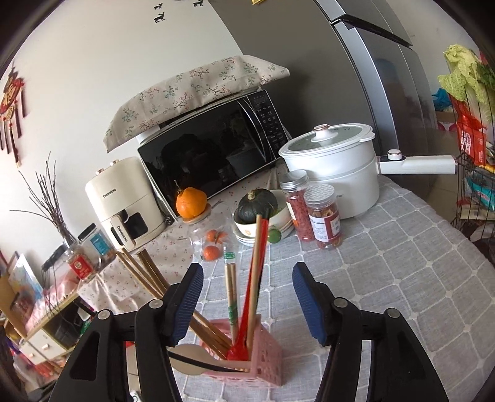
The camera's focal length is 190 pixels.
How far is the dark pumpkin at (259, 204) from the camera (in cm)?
45.4
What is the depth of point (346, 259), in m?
0.31
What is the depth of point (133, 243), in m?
0.50
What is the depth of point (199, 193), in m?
0.45
